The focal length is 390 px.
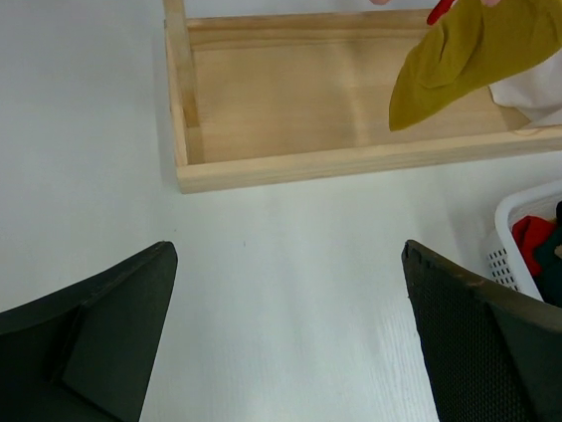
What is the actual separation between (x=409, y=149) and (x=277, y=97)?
198 mm

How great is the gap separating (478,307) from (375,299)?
403 mm

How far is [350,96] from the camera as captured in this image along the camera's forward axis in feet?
1.855

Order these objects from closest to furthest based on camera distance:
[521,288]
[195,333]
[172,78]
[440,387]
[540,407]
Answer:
[540,407]
[440,387]
[521,288]
[195,333]
[172,78]

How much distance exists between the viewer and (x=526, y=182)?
0.553 meters

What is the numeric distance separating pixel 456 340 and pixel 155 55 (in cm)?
57.4

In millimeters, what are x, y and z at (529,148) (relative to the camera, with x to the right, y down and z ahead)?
(358, -89, 549)

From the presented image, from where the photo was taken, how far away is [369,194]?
52.1 centimetres

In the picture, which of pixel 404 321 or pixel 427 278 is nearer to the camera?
pixel 427 278

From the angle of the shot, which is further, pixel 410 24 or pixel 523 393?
pixel 410 24

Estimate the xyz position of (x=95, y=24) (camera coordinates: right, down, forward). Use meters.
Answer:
(-0.275, -0.277, 0.566)

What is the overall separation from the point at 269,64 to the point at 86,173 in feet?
0.971

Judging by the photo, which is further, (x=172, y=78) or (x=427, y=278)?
(x=172, y=78)

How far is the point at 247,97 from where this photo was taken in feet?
1.791

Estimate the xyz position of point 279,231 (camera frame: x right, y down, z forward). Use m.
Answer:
(-0.002, 0.025, 0.491)

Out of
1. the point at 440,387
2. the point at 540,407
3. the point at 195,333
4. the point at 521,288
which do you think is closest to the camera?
the point at 540,407

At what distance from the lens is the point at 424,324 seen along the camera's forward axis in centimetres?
12.7

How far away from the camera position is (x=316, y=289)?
1.551 ft

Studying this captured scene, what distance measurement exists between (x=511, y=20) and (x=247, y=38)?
14.64 inches

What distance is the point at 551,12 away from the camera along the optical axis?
0.245m

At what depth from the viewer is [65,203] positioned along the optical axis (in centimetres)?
47.5

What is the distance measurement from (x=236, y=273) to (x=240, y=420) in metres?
0.158

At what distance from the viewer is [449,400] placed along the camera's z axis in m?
0.107
